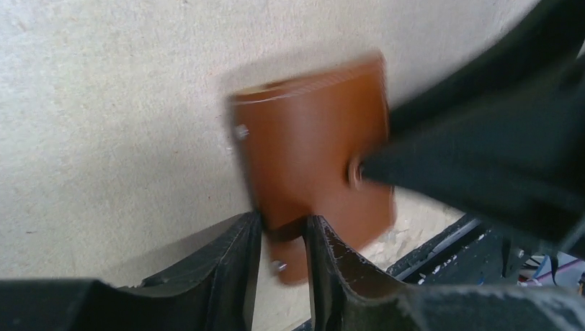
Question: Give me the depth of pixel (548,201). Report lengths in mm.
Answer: It's 114 millimetres away.

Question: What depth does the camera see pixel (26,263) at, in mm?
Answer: Close to 108 millimetres.

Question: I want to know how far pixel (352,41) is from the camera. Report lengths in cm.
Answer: I'd say 15.3 centimetres.

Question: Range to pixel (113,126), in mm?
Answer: The depth is 110 millimetres.

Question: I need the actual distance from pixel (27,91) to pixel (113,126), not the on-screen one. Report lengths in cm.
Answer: About 2.4 centimetres apart.

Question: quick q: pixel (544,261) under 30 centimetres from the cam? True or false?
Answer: False

